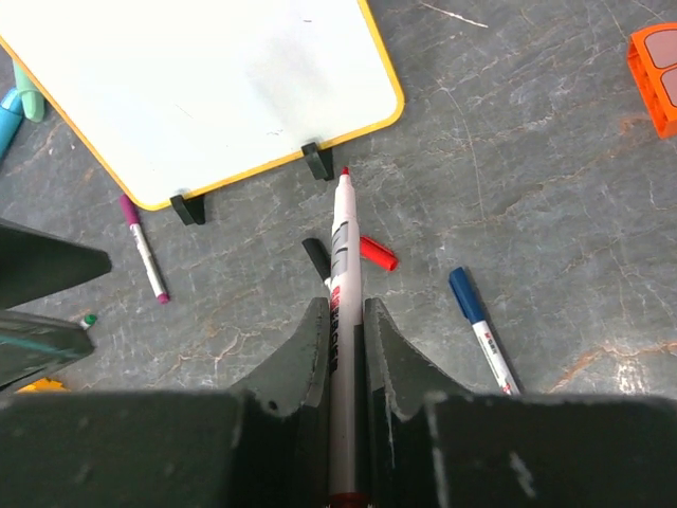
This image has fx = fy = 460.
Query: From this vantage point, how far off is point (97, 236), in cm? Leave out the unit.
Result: 54.8
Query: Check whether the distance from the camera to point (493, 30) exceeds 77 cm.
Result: no
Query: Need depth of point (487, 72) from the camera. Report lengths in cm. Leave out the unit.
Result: 35.3
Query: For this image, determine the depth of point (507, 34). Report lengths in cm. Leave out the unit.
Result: 34.9
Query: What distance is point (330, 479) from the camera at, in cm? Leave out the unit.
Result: 8.6
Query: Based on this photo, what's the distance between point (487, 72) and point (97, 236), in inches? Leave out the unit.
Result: 18.2
